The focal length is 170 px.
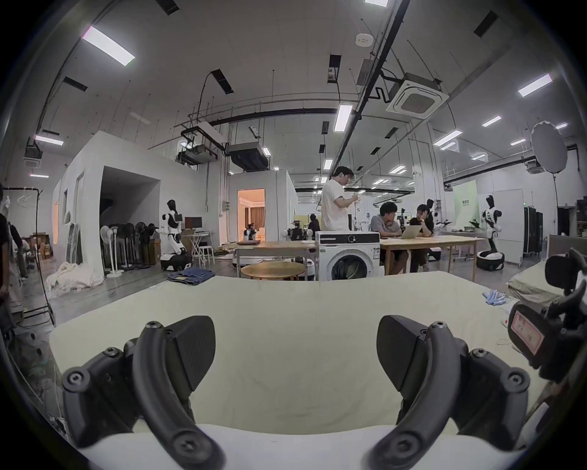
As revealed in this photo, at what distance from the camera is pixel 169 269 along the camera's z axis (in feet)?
10.16

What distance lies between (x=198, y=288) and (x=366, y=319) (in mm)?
880

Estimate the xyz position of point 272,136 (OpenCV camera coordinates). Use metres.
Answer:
(-1.004, -4.771, 7.494)

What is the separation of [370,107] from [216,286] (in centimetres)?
734.7

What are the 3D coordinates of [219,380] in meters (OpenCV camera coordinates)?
(-0.171, 0.336, 0.288)

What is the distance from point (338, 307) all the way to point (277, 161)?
31.415ft

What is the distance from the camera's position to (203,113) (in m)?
4.96

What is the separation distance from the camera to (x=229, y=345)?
429 mm

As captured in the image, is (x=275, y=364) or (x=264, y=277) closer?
(x=275, y=364)

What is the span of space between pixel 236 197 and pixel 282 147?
413.2cm

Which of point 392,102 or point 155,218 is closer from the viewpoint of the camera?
point 392,102

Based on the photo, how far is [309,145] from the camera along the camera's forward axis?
333.28 inches

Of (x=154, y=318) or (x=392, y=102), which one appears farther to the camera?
(x=392, y=102)

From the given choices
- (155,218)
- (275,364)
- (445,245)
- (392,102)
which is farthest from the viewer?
(155,218)

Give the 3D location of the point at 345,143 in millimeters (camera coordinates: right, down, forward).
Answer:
(1778, -3158, 5281)

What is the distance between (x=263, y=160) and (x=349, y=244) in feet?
17.90

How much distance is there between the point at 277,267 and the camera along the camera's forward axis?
209.5 cm

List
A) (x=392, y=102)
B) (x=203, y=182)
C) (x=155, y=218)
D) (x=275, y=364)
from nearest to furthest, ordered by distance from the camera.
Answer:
1. (x=275, y=364)
2. (x=392, y=102)
3. (x=155, y=218)
4. (x=203, y=182)

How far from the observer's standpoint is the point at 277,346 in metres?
0.44

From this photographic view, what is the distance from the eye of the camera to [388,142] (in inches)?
293.29

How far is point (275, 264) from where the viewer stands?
2.21 m

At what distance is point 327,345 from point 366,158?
34.322 feet

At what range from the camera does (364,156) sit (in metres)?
8.80
